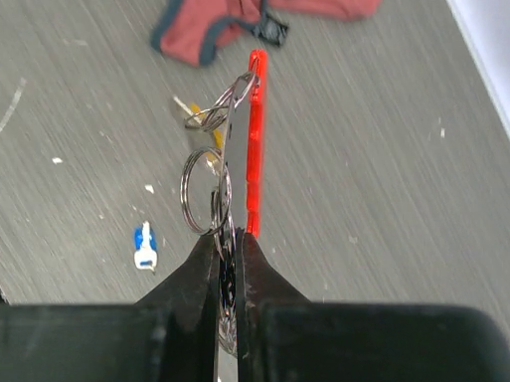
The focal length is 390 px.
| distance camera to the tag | 49.1 cm |
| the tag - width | 3.9 cm |
